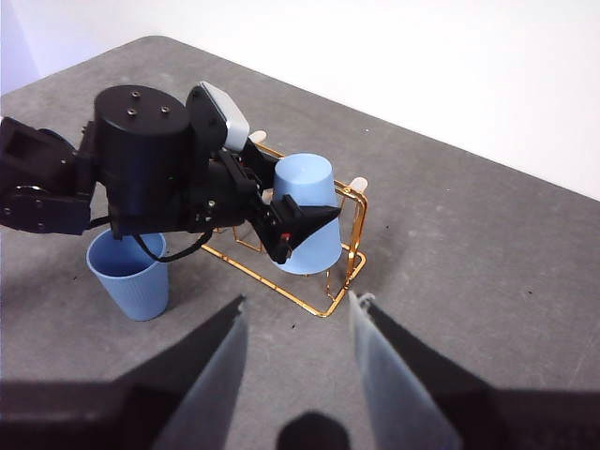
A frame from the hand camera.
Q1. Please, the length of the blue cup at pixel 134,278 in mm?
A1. 120 millimeters.

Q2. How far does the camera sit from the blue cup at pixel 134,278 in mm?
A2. 454 millimeters.

